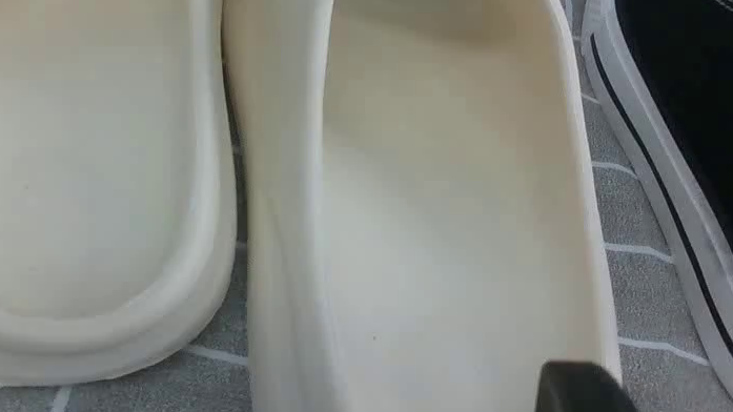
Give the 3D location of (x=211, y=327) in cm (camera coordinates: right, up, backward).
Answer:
(-4.1, -3.2, -24.9)

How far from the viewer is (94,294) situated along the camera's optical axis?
8.81 inches

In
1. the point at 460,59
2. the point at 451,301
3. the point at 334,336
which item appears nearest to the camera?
the point at 334,336

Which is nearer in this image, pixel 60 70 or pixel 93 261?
pixel 93 261

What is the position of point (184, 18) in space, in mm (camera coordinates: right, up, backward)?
(-54, 56, -282)

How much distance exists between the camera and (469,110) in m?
0.301

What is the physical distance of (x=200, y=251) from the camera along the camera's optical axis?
22.7cm

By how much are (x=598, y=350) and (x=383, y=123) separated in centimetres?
9.8

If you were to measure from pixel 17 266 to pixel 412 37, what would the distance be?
0.148 meters

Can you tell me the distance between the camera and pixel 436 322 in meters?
0.253

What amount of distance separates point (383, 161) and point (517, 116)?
4.4cm

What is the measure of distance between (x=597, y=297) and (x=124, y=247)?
0.404 feet

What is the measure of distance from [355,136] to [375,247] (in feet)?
0.143

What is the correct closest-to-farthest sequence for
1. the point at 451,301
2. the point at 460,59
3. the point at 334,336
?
the point at 334,336 < the point at 451,301 < the point at 460,59

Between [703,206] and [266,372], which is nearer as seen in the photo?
[266,372]

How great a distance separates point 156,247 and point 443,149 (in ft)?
0.332

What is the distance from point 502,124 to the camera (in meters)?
0.295

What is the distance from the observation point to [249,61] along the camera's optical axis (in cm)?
27.3

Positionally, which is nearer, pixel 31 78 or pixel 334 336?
pixel 334 336

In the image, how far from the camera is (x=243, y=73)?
0.906ft

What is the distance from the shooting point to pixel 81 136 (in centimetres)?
25.9

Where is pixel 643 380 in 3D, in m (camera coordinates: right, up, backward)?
(0.080, -0.051, -0.280)

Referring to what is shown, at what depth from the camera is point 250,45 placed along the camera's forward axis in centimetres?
27.3
